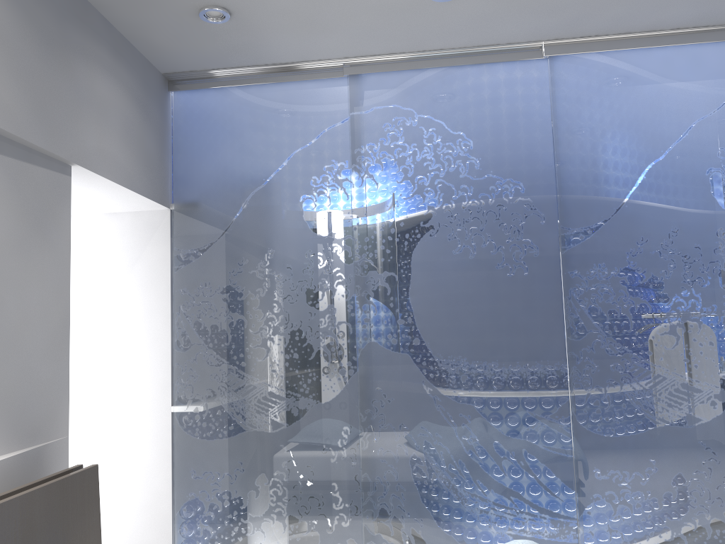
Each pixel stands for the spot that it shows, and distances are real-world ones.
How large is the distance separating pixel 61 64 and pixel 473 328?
2223mm

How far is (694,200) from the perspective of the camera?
314 cm

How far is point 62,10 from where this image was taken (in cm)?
253

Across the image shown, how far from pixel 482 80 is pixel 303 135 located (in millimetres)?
1011

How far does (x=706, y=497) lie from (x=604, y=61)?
7.28ft

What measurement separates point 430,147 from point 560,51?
84 cm

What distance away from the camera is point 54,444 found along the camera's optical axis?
239 centimetres

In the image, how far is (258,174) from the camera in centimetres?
349

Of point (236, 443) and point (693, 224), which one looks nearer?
point (693, 224)

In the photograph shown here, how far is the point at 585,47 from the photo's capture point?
327cm

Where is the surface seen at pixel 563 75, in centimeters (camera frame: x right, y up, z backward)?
(105, 102, -328)

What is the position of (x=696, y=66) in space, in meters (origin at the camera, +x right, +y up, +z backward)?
(1.70, 1.05, -3.20)

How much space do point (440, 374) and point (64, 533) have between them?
184cm

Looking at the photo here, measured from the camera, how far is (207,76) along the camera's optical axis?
357cm

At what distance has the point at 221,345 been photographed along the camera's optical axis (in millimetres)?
3425

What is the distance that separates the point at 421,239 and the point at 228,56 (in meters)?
1.41

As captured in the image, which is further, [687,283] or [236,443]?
[236,443]

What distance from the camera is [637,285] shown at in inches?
124

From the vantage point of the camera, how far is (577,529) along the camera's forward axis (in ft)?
10.1

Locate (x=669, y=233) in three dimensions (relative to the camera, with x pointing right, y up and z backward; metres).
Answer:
(1.53, 0.19, -3.14)
